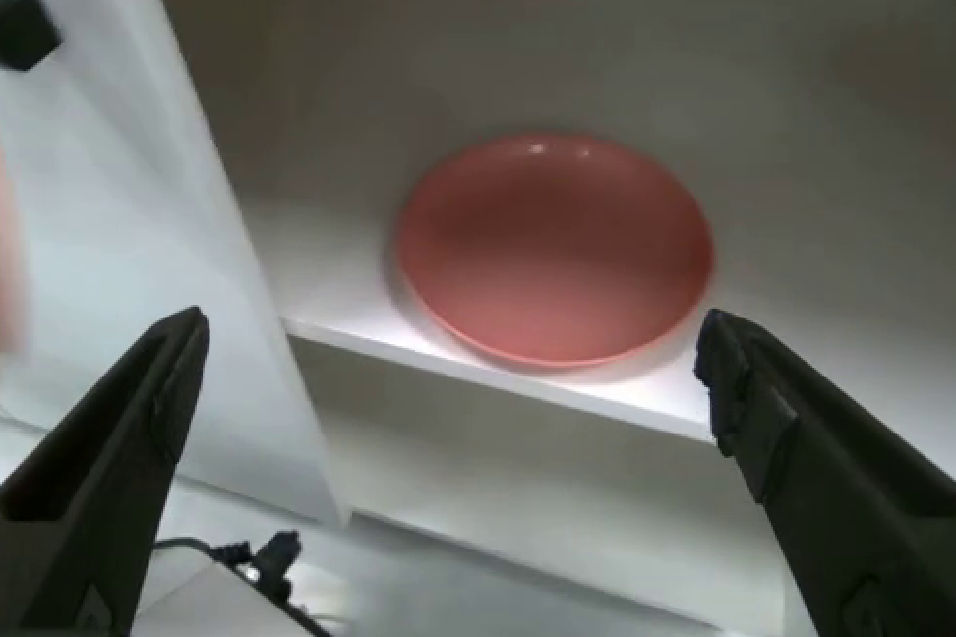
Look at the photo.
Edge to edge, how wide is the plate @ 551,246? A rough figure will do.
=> About 6 inches
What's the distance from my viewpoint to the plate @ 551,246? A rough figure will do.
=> About 13 inches
